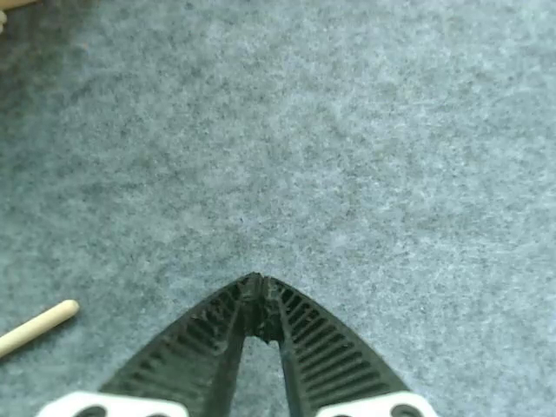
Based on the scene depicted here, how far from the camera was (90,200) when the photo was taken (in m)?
0.143

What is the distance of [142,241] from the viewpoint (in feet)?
0.461

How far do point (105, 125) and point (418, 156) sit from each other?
0.385 ft

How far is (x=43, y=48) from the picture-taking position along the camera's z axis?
15.3 cm

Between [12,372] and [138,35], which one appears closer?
[12,372]

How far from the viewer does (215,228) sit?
141mm

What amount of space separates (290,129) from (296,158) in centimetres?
1.1

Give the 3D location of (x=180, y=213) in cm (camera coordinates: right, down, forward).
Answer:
(-3.9, 0.2, 14.2)

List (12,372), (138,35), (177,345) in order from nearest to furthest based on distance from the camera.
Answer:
(177,345) < (12,372) < (138,35)

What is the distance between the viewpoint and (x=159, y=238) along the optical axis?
14.0 cm

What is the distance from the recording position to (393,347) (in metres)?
0.134

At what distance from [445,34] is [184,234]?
12.5cm

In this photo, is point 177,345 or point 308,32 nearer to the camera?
point 177,345

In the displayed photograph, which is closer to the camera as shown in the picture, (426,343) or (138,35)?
(426,343)

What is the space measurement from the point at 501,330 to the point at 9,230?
177 mm

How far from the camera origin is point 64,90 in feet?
0.493

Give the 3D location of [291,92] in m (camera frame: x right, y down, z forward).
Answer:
(0.001, -0.044, 0.149)

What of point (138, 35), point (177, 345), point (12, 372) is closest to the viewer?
point (177, 345)

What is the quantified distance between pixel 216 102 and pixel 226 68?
1.5 cm

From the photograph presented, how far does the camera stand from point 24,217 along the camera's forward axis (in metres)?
0.142

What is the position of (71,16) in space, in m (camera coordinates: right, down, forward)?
(-0.086, -0.076, 0.156)

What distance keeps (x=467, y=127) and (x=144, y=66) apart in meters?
0.125

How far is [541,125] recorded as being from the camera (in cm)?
14.6
